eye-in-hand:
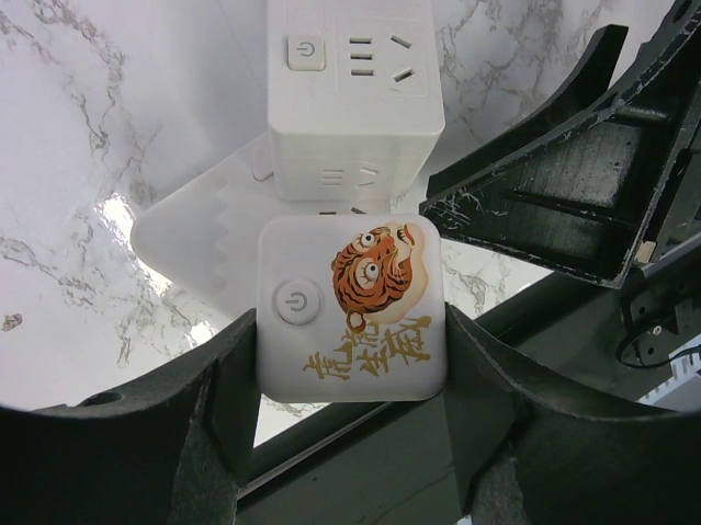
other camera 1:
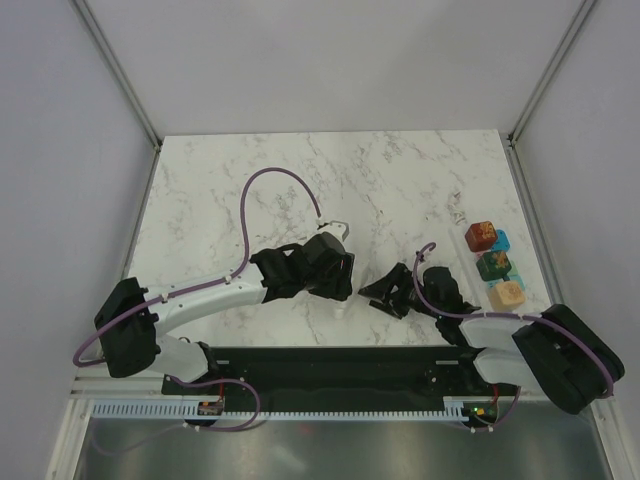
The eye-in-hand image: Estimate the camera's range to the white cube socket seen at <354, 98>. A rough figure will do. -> 141 mm
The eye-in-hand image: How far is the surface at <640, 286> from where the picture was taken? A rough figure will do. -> 327 mm
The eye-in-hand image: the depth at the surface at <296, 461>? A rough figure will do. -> 289 mm
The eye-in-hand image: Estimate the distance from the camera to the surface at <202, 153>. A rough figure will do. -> 225 mm
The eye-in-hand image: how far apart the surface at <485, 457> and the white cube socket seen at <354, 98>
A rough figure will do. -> 112 mm
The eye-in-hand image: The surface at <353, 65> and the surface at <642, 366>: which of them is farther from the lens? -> the surface at <642, 366>
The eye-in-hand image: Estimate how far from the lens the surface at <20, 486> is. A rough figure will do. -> 46 mm
